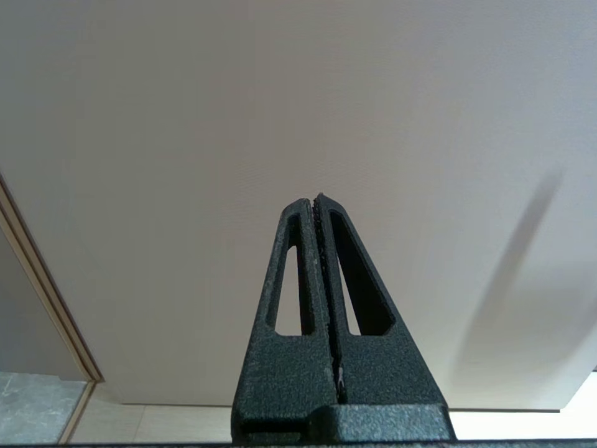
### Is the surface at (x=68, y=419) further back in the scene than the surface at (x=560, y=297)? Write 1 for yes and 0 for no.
1

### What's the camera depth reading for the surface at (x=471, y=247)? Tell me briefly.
The surface at (x=471, y=247) is at a depth of 58.7 cm.

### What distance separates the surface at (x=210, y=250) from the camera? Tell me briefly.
The surface at (x=210, y=250) has a depth from the camera of 59.0 cm.

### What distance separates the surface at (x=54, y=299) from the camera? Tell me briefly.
From the viewpoint of this photo, the surface at (x=54, y=299) is 67.1 cm away.

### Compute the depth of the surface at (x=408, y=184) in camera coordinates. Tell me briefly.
The surface at (x=408, y=184) is at a depth of 52.5 cm.

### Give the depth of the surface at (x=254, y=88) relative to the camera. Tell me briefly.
The camera sees the surface at (x=254, y=88) at a depth of 45.2 cm.

